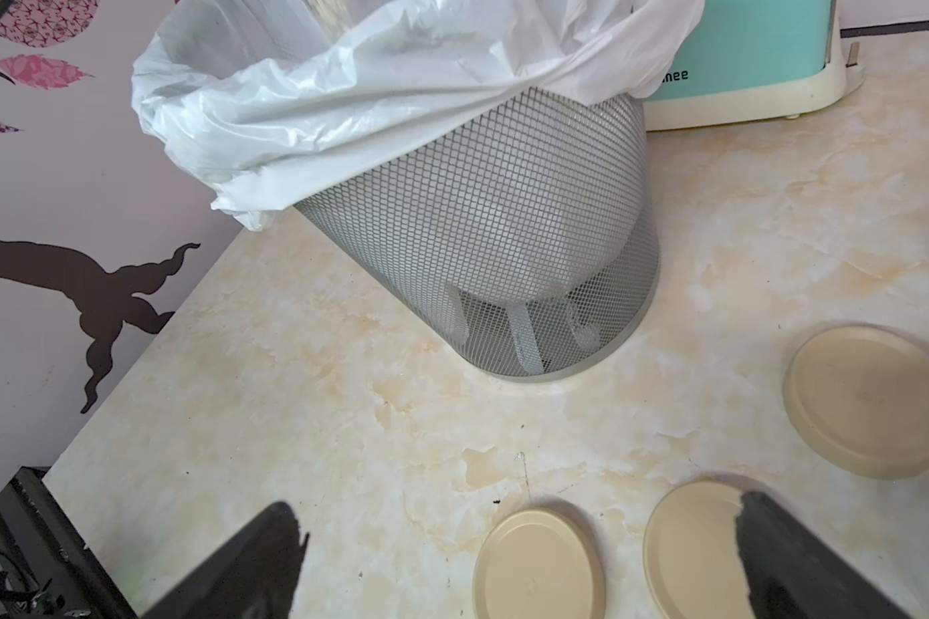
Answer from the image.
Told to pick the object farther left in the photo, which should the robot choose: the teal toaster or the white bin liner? the white bin liner
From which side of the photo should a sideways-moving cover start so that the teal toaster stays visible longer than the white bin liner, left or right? left
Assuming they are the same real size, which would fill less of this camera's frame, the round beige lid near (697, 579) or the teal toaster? the teal toaster
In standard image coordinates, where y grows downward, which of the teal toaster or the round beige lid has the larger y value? the round beige lid
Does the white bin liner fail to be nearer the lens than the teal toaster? no
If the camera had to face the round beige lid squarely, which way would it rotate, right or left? right
